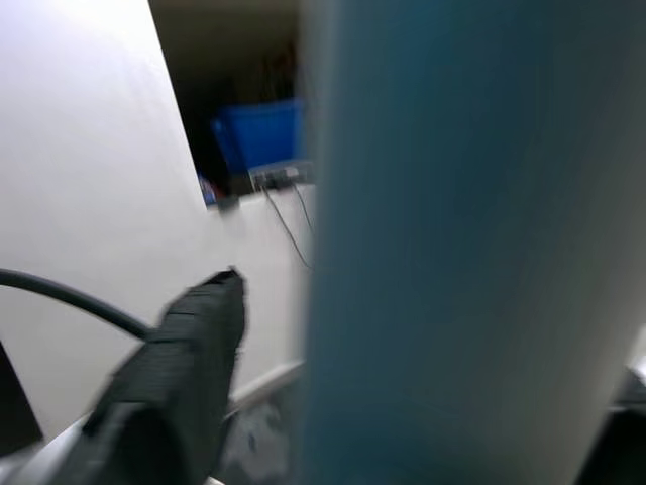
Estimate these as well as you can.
If I'm looking through this camera, how far away is the surface at [495, 149]? (Unit: inches)
Roughly 1.9 inches
what's the real distance the surface at [532, 202] to the surface at [549, 214]
(Unit: inches)
Roughly 0.1 inches
is the camera less than 5 inches away from the surface at [483, 202]
Yes or no?
Yes
I want to know how far the surface at [532, 202] is from the camera. (Unit: inches)
Roughly 2.0 inches
Does the surface at [343, 138] fall at a range of less than 4 inches from the camera? Yes or no?
Yes
If I'm looking through this camera, how far away is the surface at [618, 261]? (Unit: inches)
Roughly 2.1 inches
please estimate depth for the surface at [549, 214]
(Unit: inches)
Roughly 2.0 inches
distance the surface at [618, 261] and the surface at [495, 149]
(Unit: inches)
Roughly 0.9 inches
